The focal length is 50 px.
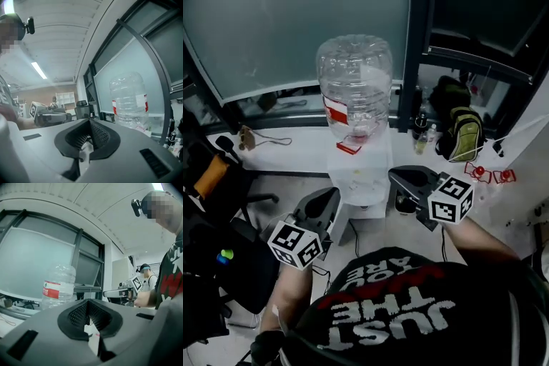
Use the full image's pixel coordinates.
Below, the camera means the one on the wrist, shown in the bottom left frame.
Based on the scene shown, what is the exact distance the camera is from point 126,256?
2.162 m

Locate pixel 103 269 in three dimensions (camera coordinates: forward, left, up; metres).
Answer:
(1.572, -0.363, 0.141)

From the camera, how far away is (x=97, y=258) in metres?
1.421

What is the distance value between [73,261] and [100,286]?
0.971 metres

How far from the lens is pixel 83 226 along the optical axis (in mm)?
1088

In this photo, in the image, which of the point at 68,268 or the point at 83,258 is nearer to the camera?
the point at 68,268

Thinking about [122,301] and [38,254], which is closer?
[122,301]

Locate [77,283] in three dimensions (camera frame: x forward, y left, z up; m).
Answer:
(1.193, 0.320, -0.210)

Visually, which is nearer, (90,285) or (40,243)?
(40,243)

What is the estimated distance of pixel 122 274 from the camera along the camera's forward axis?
115.1 centimetres

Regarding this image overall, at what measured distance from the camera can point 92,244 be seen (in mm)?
1587

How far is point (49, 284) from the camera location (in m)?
0.286

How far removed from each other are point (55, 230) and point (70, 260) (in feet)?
2.757

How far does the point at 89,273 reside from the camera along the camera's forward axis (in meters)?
1.416

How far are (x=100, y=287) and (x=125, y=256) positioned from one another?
73.24 inches

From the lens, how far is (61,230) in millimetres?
944

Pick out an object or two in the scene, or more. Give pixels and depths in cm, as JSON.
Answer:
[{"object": "bottle", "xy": [59, 287], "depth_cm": 30.3}]

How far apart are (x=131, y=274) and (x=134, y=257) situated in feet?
18.585
